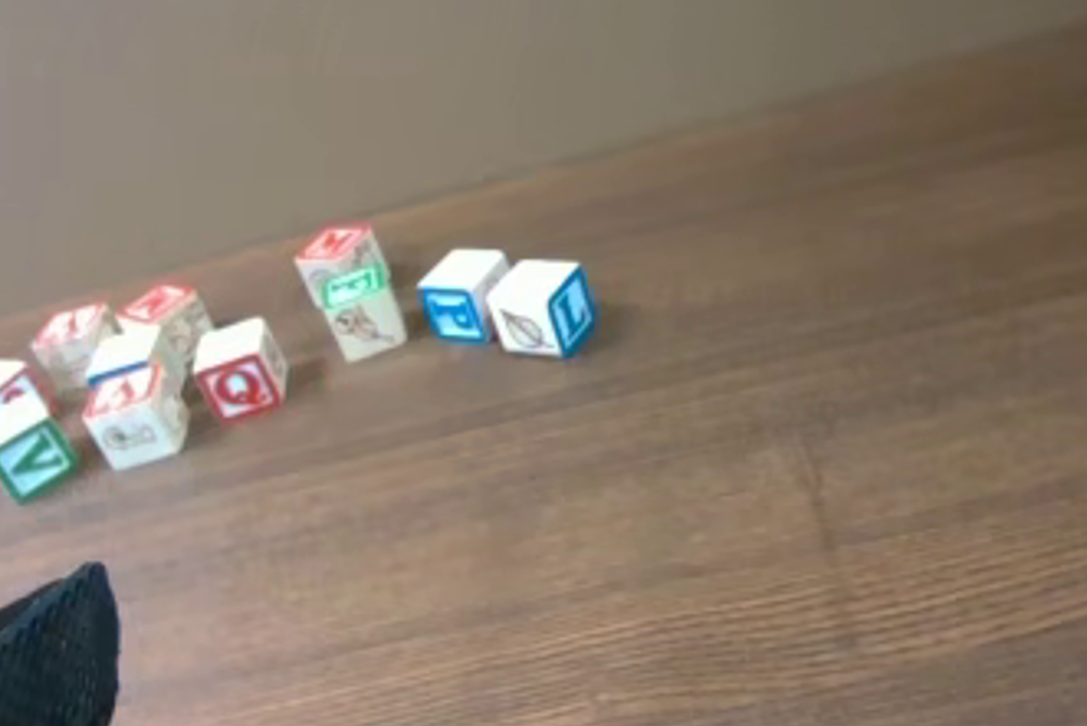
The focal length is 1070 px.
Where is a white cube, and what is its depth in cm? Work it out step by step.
Position in the image: (543, 300)
Edge pixels: (490, 308), (592, 308)
Size in pixels = 592 − 490 = 102 px
Physical size ≈ 4.3 cm
Distance = focal length × physical size / size in pixels = 1070 × 4.3 / 102 = 45.1 cm
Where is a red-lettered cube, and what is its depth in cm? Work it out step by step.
Position in the image: (241, 372)
Edge pixels: (226, 329), (256, 412)
Size in pixels = √((256 − 226)² + (412 − 329)²) = 88 px
Physical size ≈ 3.9 cm
Distance = focal length × physical size / size in pixels = 1070 × 3.9 / 88 = 47.4 cm
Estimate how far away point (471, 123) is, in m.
0.615
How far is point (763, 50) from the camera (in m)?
0.613
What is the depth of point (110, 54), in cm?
57.5
